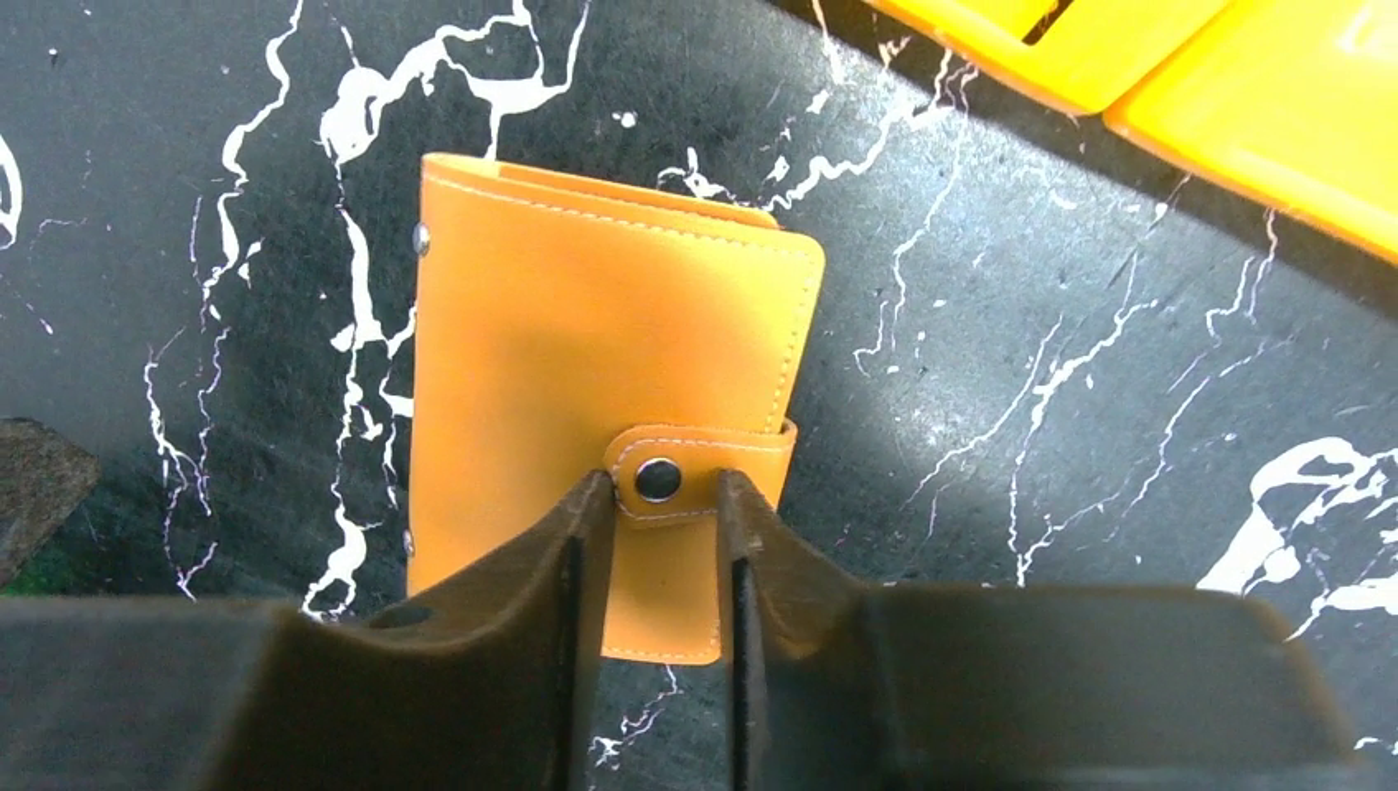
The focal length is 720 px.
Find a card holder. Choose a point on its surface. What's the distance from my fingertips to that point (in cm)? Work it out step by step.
Where the fingertips would meet: at (662, 487), depth ≈ 14.9 cm
Card holder: at (619, 297), depth ≈ 13.4 cm
Ahead = object depth − fingertip depth = 13.4 − 14.9 = -1.5 cm
Right of the fingertips ≈ -0.7 cm
Down from the fingertips ≈ -3.7 cm
Straight-line distance = √(ahead² + right² + down²) = √((-1.5)² + (-0.7)² + (-3.7)²) = 4.1 cm
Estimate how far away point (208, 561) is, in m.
0.193
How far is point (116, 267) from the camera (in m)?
0.165
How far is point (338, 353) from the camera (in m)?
0.167
